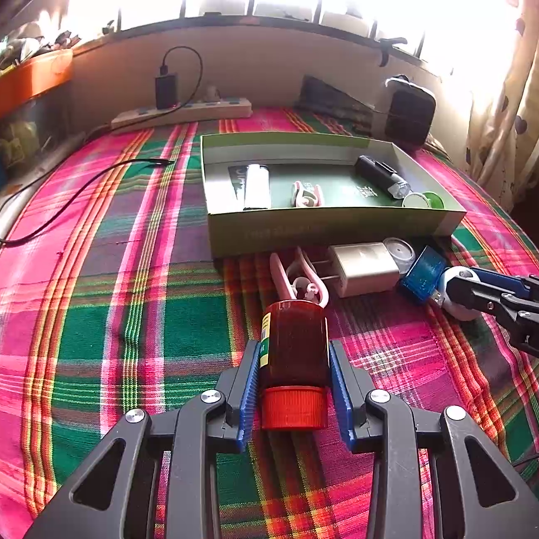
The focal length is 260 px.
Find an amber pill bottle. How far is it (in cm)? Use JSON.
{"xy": [293, 375], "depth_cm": 9.6}
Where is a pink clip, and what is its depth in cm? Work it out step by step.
Pixel: (307, 287)
Edge pixels: (276, 288), (316, 273)
Apparent size = sqrt((316 - 276)**2 + (288 - 273)**2) = 43 px
Real size ~ 2.4 cm
Depth = focal length * real size / apparent size = 260 * 2.4 / 43 = 14.5 cm
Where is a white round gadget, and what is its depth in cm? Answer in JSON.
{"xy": [399, 249], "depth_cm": 17.1}
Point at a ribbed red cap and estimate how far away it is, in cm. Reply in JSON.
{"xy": [287, 406], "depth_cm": 9.0}
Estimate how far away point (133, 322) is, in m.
0.12
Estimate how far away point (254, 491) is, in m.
0.08
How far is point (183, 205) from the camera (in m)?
0.20
